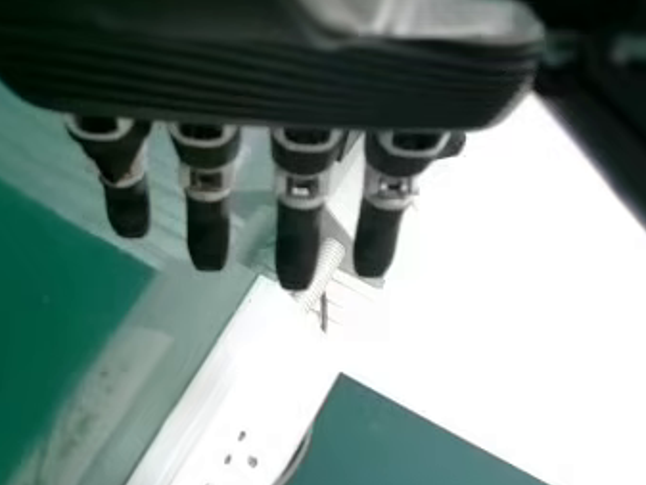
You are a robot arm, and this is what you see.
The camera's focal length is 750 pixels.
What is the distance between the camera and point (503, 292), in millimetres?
554 mm.
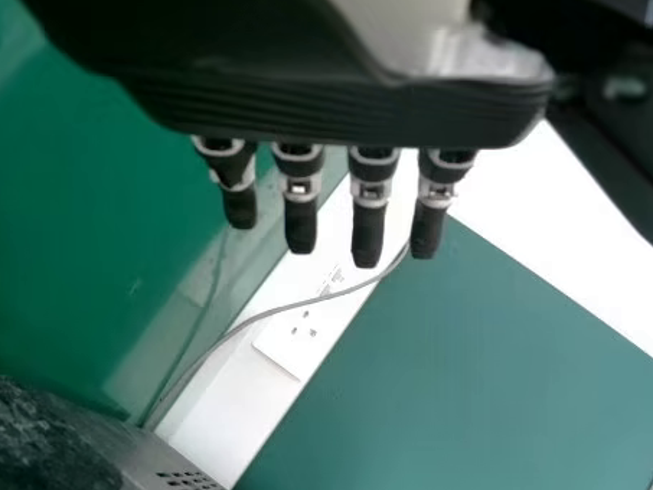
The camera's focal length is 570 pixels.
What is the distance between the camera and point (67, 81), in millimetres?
201 mm.
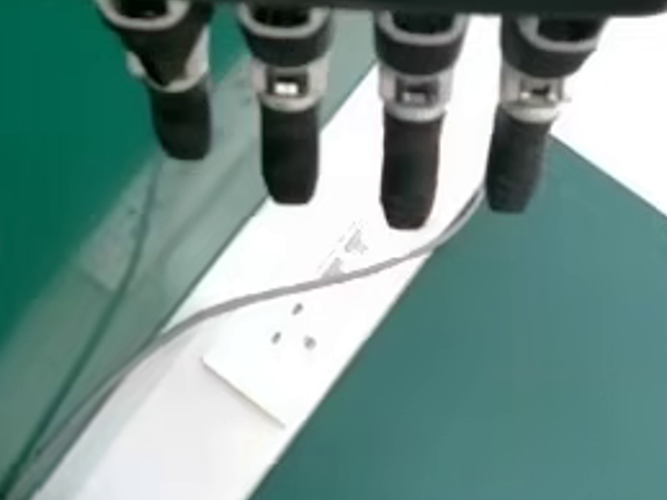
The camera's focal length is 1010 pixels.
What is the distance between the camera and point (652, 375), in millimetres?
523 mm.
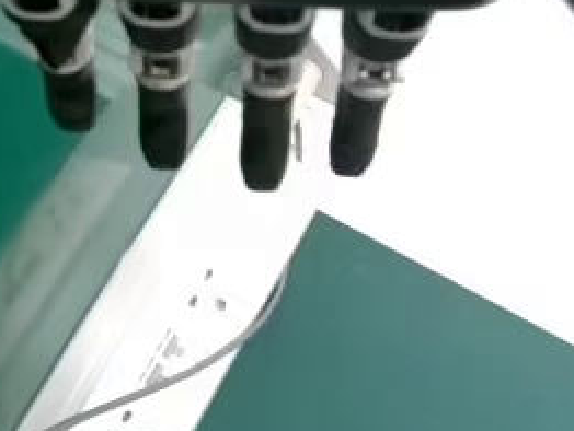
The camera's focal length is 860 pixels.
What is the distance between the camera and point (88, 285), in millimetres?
447 mm.
